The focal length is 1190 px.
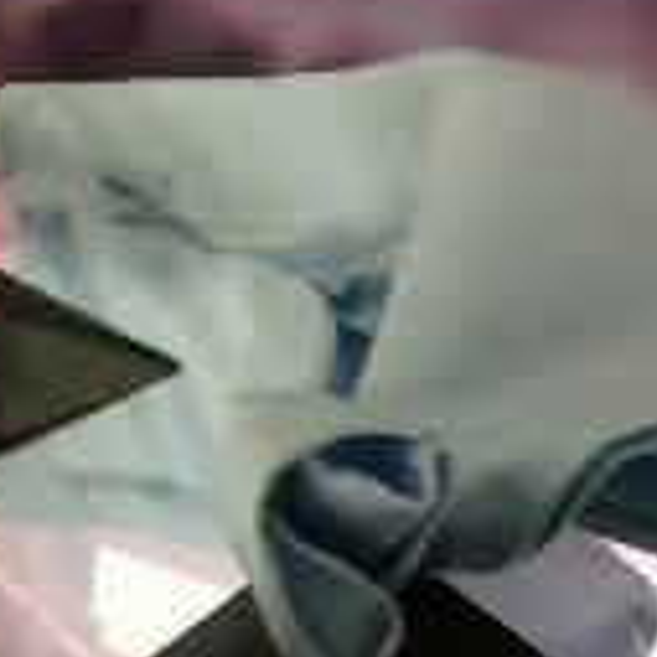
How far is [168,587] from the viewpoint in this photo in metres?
0.608

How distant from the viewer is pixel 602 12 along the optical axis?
1.506 feet

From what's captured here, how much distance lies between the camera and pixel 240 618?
13.2 cm

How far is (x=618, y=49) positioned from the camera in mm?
454

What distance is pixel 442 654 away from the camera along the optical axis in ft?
0.413

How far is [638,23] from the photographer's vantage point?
450 mm
